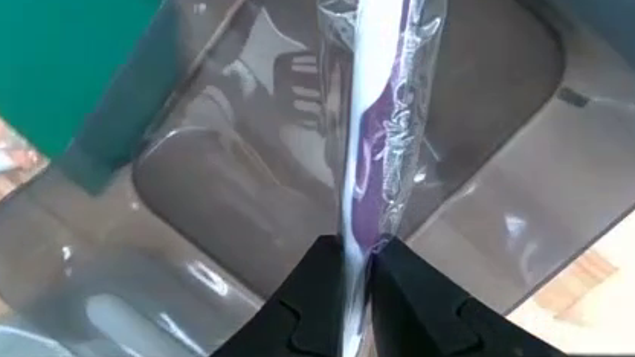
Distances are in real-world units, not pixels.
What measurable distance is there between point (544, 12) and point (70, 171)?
0.711 ft

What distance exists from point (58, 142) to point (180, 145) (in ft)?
0.199

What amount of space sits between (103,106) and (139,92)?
2.0cm

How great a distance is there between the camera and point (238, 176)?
22.3cm

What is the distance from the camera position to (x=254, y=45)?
203 millimetres

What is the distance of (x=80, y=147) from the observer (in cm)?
22.8

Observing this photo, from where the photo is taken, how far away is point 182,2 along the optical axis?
0.201m

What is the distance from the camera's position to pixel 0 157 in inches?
9.23

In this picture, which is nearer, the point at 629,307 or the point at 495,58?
the point at 495,58

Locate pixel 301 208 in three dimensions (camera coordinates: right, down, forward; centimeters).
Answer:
(-0.7, 1.3, 22.4)

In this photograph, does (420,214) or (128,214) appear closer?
(420,214)

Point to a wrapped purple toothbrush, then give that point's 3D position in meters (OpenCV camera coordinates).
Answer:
[383,107], at (0.012, -0.013, 0.091)

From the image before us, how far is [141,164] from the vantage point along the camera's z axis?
0.227 metres

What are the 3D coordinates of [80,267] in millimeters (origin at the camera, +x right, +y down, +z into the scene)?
(-120, 45, 248)

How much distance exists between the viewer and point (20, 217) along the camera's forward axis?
9.72 inches

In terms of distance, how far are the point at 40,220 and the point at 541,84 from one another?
0.240 metres

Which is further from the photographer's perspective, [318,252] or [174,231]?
[174,231]

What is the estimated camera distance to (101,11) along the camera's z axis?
205mm
